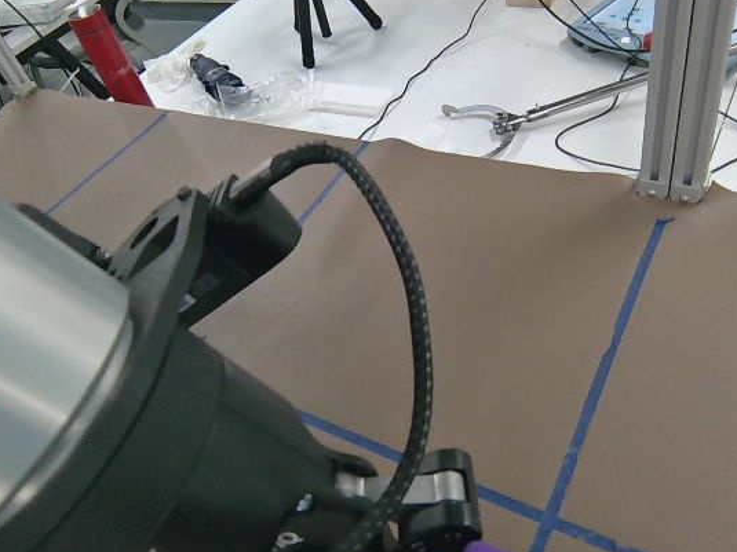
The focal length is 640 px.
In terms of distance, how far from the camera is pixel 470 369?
23.04 inches

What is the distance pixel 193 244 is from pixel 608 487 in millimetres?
420

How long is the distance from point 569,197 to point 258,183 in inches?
22.61

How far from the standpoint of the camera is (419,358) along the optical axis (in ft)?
0.617

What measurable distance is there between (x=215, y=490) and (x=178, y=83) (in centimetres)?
136.1

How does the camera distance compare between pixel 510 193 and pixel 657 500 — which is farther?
pixel 510 193

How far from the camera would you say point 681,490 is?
465 mm

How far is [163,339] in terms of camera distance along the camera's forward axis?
0.494ft

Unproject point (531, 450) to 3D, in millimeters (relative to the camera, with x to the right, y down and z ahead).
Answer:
(133, 143, 517)

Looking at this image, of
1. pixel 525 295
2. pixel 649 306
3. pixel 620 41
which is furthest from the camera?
pixel 620 41

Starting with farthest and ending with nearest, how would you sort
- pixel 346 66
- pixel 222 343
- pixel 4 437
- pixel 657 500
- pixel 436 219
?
1. pixel 346 66
2. pixel 436 219
3. pixel 222 343
4. pixel 657 500
5. pixel 4 437

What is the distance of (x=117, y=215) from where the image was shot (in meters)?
0.909

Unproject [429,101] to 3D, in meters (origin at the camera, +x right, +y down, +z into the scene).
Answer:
(0.106, -0.307, 1.113)

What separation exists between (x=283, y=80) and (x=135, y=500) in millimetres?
1115

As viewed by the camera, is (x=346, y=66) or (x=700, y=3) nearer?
(x=700, y=3)

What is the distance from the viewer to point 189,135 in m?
1.016

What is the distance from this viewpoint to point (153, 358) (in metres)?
0.148

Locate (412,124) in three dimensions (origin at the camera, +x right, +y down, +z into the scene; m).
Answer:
(0.075, -0.256, 1.074)

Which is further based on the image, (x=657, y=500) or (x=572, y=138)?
(x=572, y=138)

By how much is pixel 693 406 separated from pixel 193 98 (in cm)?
112.8

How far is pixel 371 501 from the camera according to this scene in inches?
7.50

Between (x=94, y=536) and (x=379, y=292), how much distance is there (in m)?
0.549

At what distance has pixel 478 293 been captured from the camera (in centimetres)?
64.6
